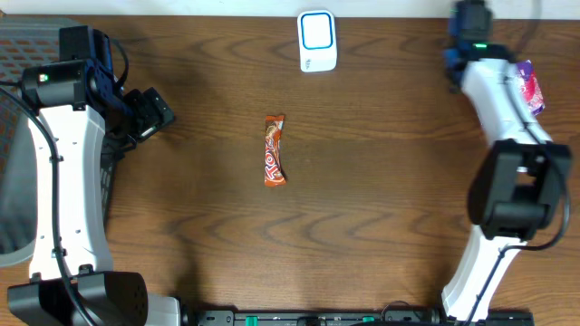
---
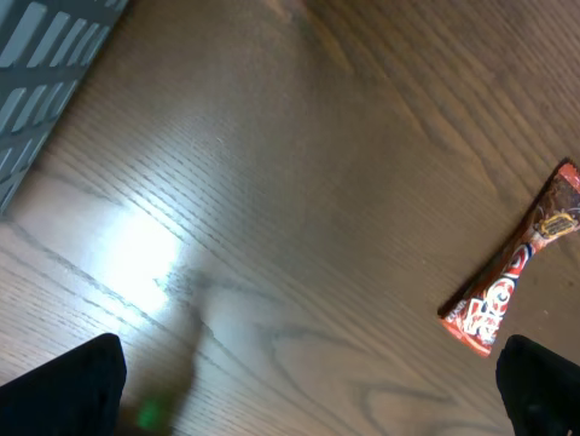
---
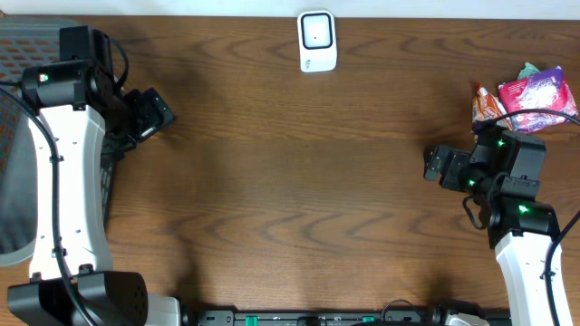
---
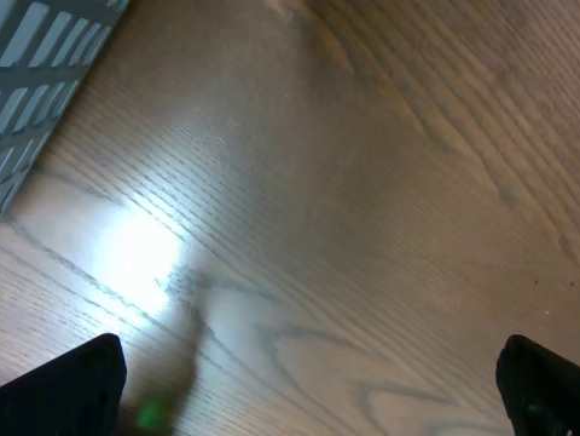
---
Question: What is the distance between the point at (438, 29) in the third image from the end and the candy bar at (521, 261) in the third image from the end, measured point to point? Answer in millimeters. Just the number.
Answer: 202

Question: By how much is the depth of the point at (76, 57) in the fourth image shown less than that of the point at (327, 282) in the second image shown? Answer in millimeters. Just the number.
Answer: 107

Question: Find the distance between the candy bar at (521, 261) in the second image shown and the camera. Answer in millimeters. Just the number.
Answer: 324

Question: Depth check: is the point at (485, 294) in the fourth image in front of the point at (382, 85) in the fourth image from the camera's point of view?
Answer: nope

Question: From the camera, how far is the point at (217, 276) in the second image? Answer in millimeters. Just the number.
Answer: 329

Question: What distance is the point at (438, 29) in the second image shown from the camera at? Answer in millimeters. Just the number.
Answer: 285

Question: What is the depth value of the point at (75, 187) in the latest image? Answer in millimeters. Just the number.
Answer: 298

